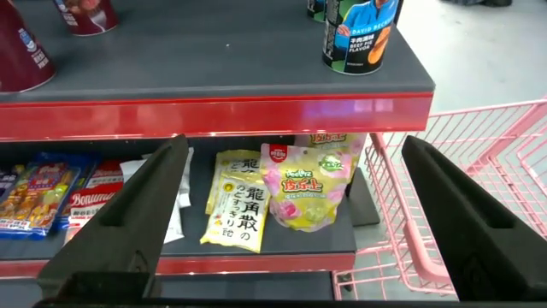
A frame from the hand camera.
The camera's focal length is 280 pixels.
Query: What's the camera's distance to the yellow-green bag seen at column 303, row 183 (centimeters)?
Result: 54.8 centimetres
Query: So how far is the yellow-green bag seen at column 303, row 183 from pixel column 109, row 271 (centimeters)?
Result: 49.3 centimetres
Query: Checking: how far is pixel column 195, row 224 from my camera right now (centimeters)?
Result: 64.8 centimetres
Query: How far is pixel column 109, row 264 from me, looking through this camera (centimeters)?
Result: 6.7 centimetres
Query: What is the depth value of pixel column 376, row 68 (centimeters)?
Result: 29.8 centimetres
